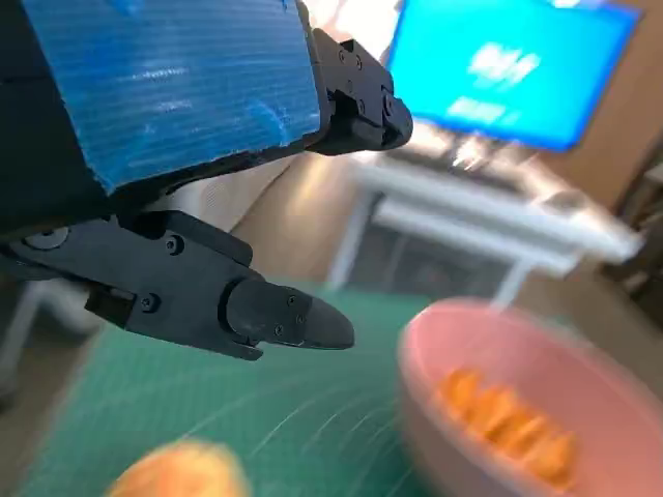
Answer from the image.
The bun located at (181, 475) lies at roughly 20.8 cm from the camera.
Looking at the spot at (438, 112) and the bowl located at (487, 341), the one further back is the spot at (438, 112).
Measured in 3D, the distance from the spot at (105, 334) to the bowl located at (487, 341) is 32.7 cm.
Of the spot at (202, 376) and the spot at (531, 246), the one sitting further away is the spot at (531, 246).
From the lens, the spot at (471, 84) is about 82.7 cm away.
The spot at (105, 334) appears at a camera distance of 33.5 cm.
